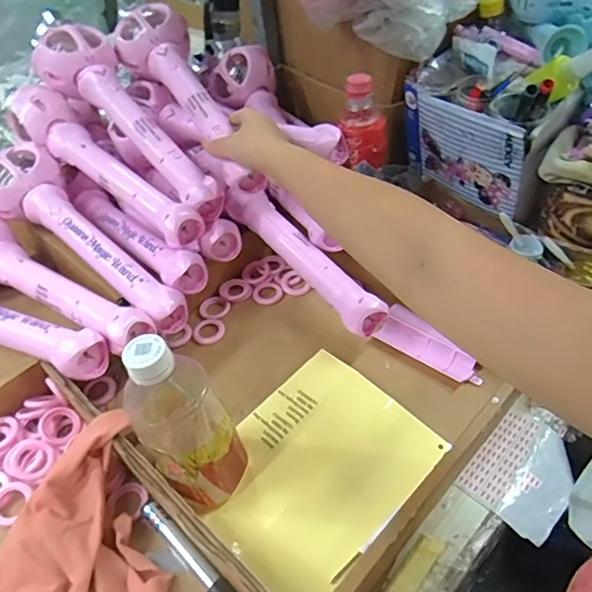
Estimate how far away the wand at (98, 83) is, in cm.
63.2
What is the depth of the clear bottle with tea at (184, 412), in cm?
40.6
